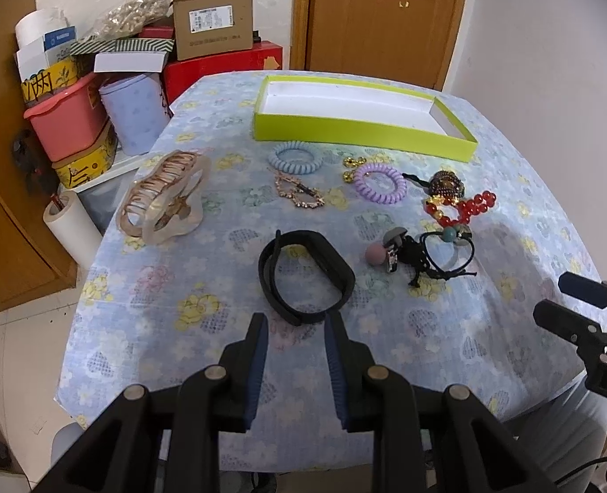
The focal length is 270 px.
Tell me how far into the scene the point at x=173, y=144 sits, measured from the camera. (in centimetres) Round it. Tell me briefly.
Answer: The point at x=173, y=144 appears at a camera distance of 28cm.
From where this photo was taken, how far away is the point at x=84, y=362 (centimetres)? Round it. Tell me briefly.
Answer: The z-distance from the camera to the point at x=84, y=362 is 12cm.
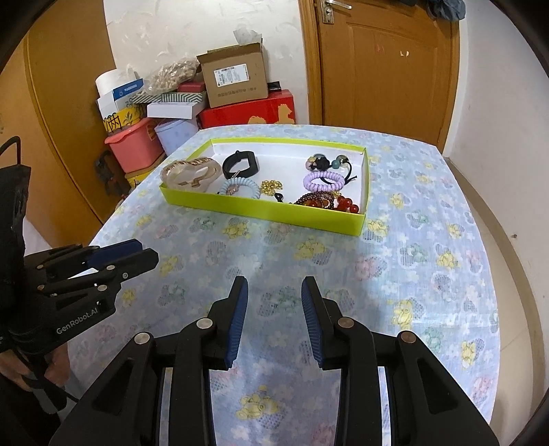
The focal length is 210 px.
Tell me how far into the scene the point at x=432, y=263 sits, measured from the camera. (in centimetres) Round it. Tell me briefly.
Answer: The point at x=432, y=263 appears at a camera distance of 18cm.
From where this photo was taken, how far away is the point at x=208, y=354 (centimetres)? Round it. Tell me briefly.
Answer: The z-distance from the camera to the point at x=208, y=354 is 6cm.
